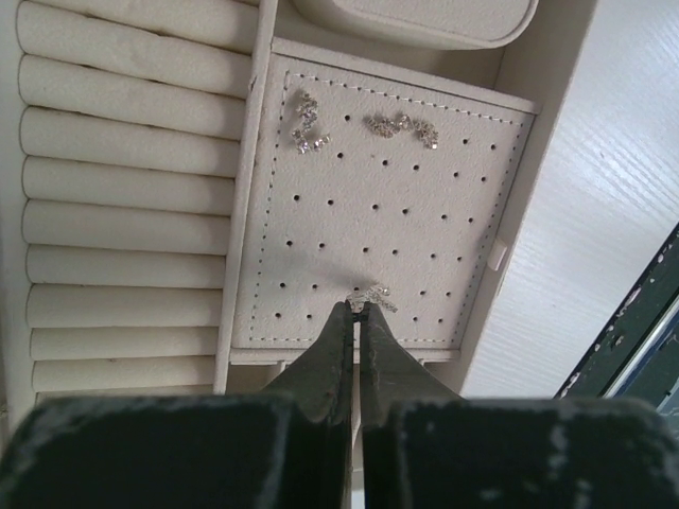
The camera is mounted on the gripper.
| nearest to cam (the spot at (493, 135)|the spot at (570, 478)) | The spot at (570, 478). |
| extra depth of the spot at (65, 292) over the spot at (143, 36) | 0.02 m. |
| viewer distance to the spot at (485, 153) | 0.16 m. |
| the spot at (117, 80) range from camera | 0.13 m. |
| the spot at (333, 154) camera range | 0.15 m. |
